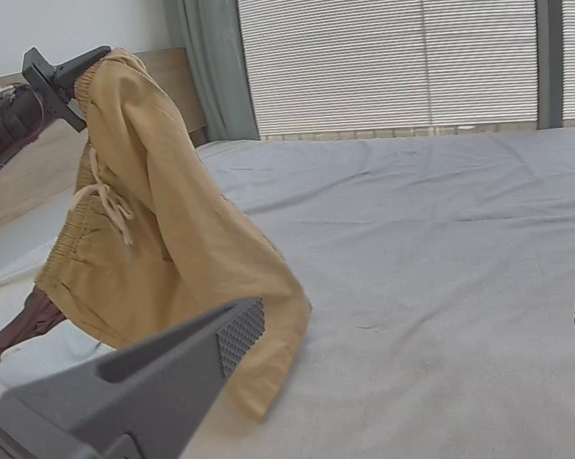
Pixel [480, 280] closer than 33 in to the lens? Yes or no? Yes.
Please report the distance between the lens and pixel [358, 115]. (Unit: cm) 145.6 cm.
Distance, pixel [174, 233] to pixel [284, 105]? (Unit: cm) 131.3 cm.
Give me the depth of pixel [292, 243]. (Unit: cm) 78.5 cm.
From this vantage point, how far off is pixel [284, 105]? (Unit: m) 1.594 m.
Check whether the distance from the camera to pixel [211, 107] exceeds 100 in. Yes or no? No.
